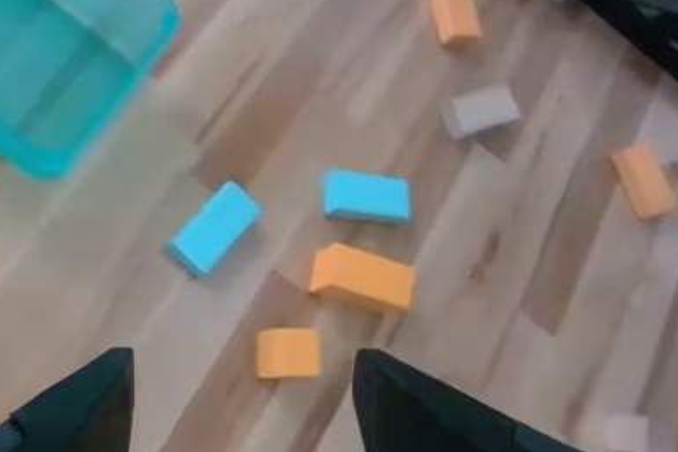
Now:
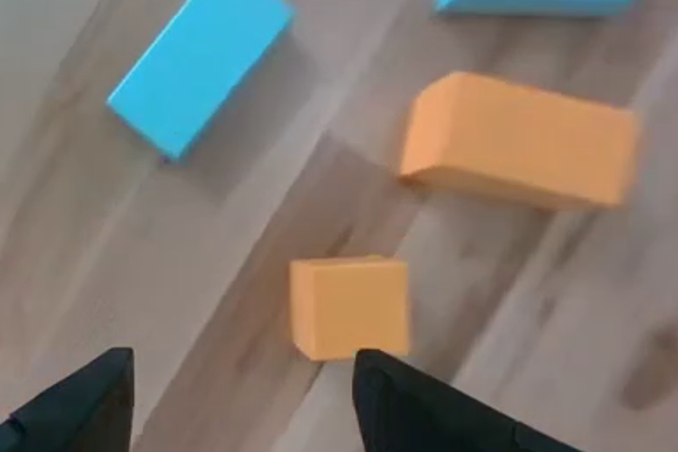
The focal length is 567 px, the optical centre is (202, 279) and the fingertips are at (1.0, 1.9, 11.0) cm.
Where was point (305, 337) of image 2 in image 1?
[267, 370]
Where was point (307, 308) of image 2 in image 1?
[268, 354]
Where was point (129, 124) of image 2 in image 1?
[181, 255]
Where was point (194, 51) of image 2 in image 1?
[215, 223]
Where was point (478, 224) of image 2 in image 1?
[347, 319]
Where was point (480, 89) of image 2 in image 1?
[347, 251]
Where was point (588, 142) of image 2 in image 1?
[394, 278]
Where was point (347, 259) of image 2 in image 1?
[288, 328]
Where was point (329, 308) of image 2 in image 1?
[280, 353]
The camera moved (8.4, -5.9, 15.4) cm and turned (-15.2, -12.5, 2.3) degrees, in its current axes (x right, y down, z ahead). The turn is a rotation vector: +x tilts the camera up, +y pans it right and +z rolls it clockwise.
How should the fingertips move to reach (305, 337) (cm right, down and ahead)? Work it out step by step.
Match in image 1: (267, 370)
Lens distortion: small
Corrected for the turn = (267, 370) rotated by (15.2, 12.5, -2.3) degrees = (398, 213)
Shift in y = 213 - 337 = -124 px
Pixels from centre = 213 - 279 = -66 px
Depth = (focal length · move down - pixels from centre · move ahead) / shift = (567 · (-5.9) - (-66) · 15.4) / (-124) = (-3345.3 - (-1016.4)) / (-124) = -2328.9 / (-124) = 18.8 cm
Right of the camera = (x - centre x) · depth / focal length = (305 - 202) · 18.8 / 567 = 3.4 cm
Down from the camera = (y - centre y) · depth / focal length = (337 - 279) · 18.8 / 567 = 1.9 cm
From the fingertips = (right, down, depth) - fingertips = (3.4, 1.9, 18.8) - (1.0, 1.9, 11.0) = (2.4, 0.0, 7.8) cm
Is that point where the fingertips would close? no
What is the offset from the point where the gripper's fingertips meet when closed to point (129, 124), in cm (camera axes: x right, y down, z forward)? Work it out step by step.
Match in image 1: (181, 255)
Lens distortion: small
Corrected for the turn = (181, 255) rotated by (15.2, 12.5, -2.3) degrees = (304, 95)
Shift in x = 304 - 129 = 175 px
Pixels from centre = 304 - 202 = 102 px
Depth = (focal length · move right - pixels from centre · move ahead) / shift = (567 · 8.4 - 102 · 15.4) / 175 = (4762.8 - 1570.8) / 175 = 3192 / 175 = 18.2 cm
Right of the camera = (x - centre x) · depth / focal length = (129 - 202) · 18.2 / 567 = -2.3 cm
Down from the camera = (y - centre y) · depth / focal length = (124 - 279) · 18.2 / 567 = -5.0 cm
From the fingertips = (right, down, depth) - fingertips = (-2.3, -5.0, 18.2) - (1.0, 1.9, 11.0) = (-3.3, -6.9, 7.2) cm
Is that point where the fingertips would close? no
